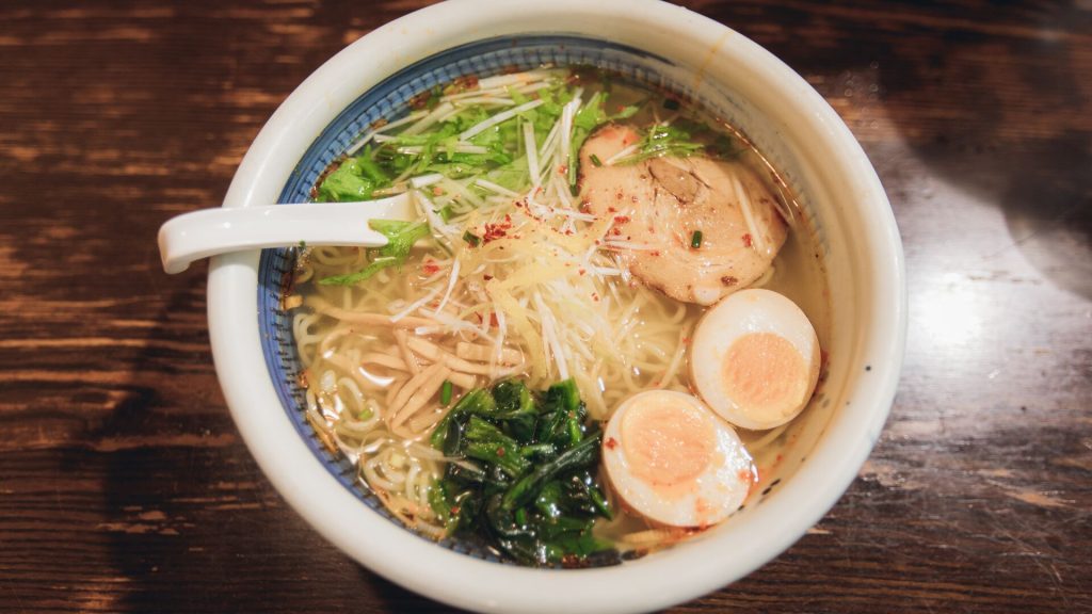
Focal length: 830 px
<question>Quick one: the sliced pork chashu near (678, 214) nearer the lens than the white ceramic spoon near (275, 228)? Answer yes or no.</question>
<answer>no</answer>
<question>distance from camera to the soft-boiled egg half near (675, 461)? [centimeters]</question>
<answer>about 27.1cm</answer>
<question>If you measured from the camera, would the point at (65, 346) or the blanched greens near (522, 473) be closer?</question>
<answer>the blanched greens near (522, 473)</answer>
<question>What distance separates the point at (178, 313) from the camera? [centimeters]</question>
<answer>about 33.2cm</answer>
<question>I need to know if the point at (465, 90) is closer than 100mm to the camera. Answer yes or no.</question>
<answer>no</answer>
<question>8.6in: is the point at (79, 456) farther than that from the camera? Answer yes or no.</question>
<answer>yes</answer>
